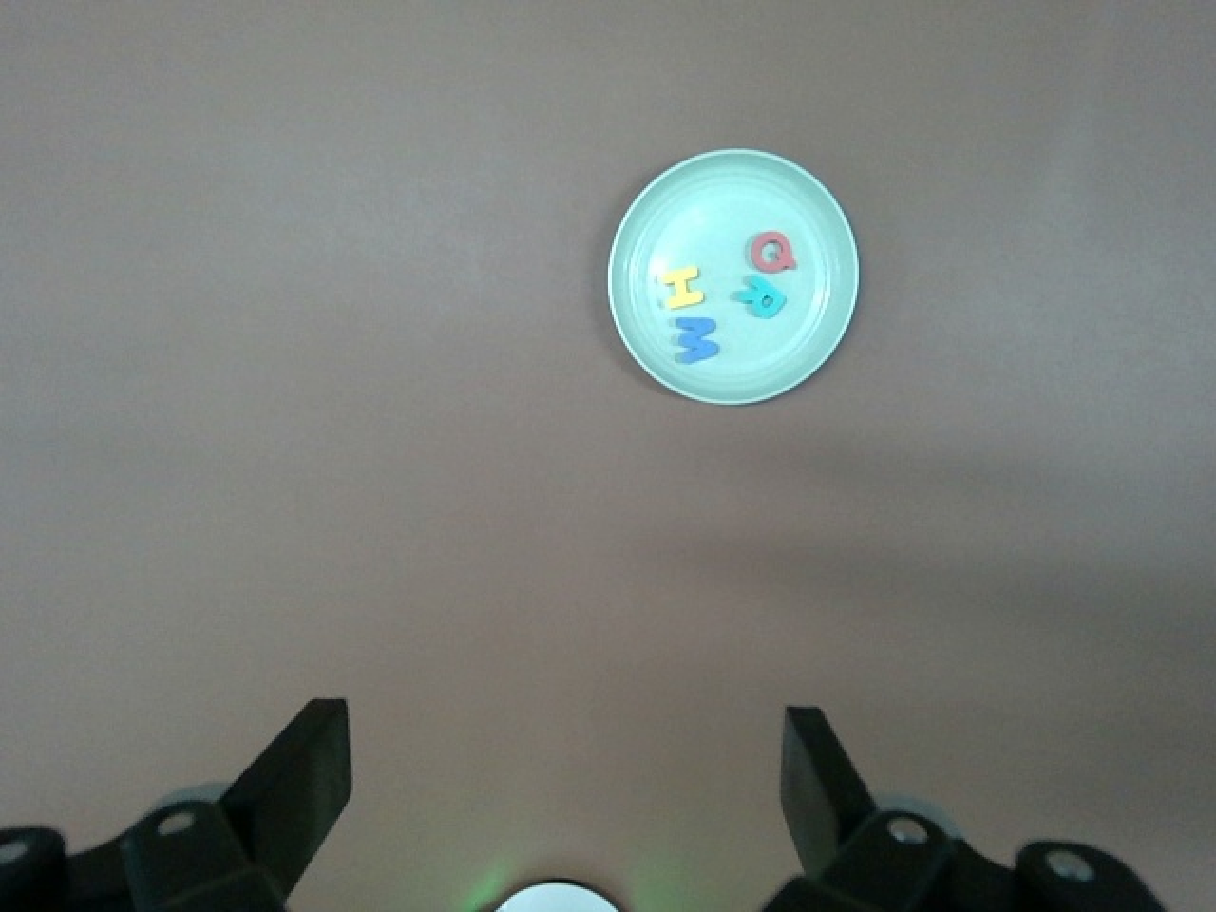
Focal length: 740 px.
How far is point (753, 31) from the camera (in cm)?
57.9
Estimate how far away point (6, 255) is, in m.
0.636
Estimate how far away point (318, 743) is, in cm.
13.7
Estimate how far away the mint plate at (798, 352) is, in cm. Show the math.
Actual size ≈ 20.0 cm
Edge pixels: (620, 333), (846, 220)
Size in the image = √((846 - 620)² + (333 - 220)²) = 253 px
Distance from the camera = focal length × actual size / size in the image = 740 × 20.0 / 253 = 58.5 cm
